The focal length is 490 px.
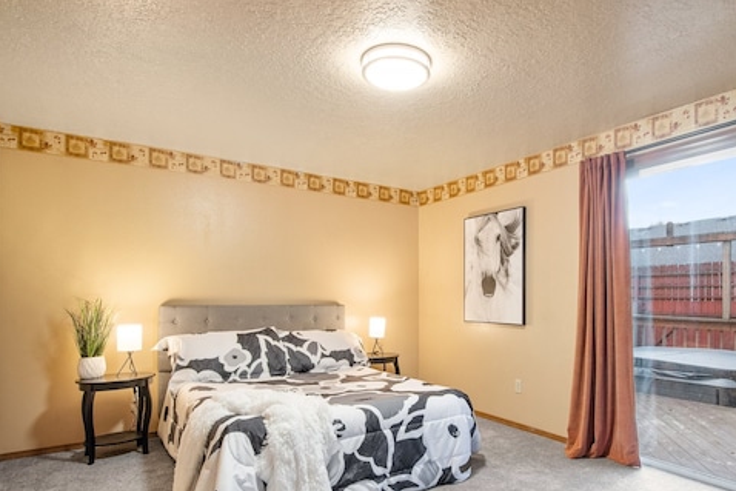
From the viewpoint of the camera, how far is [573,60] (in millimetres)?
2533

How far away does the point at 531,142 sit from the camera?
3.88m

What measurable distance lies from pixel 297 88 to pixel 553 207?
2.28m

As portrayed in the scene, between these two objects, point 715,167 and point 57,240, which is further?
point 57,240

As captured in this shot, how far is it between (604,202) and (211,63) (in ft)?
9.00

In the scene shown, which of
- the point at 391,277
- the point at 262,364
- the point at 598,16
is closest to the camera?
the point at 598,16

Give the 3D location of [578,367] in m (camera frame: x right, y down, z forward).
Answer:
(1.60, 0.93, 3.53)

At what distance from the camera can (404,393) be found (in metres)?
3.15

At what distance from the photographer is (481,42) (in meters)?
2.40

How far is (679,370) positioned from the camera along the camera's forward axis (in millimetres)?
3172

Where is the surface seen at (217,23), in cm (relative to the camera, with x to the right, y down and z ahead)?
(-67, -101, 236)

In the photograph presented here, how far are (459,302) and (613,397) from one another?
6.37 feet

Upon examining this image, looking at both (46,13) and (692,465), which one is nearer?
(46,13)

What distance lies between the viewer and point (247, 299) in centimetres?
469

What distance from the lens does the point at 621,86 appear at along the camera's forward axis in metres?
2.82

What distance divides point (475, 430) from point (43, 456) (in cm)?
314

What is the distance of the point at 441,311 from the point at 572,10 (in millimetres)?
3622

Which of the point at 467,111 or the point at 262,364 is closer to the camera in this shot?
the point at 467,111

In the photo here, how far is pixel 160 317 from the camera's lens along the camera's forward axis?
4210 mm

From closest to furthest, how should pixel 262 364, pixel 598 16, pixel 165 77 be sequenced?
pixel 598 16, pixel 165 77, pixel 262 364

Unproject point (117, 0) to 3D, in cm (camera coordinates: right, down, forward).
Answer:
(-104, -103, 223)

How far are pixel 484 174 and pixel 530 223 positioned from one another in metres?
0.80

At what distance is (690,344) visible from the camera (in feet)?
10.1
